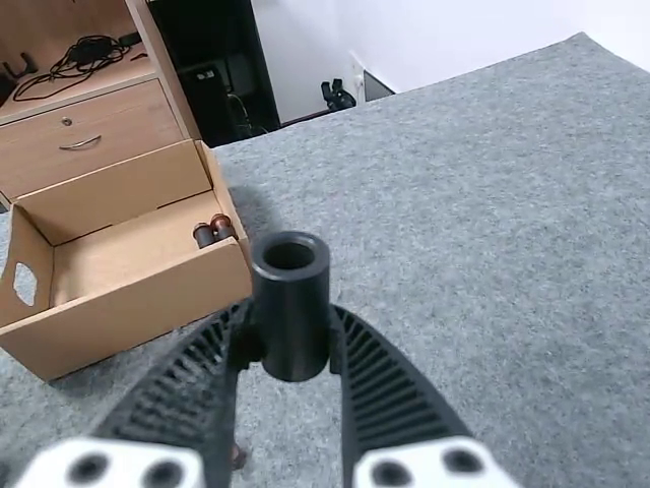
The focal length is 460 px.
true width of the black sleeve (cm) = 1.9
the black sleeve major axis length (cm) = 4.2
measured depth of the black sleeve (cm) = 11.1
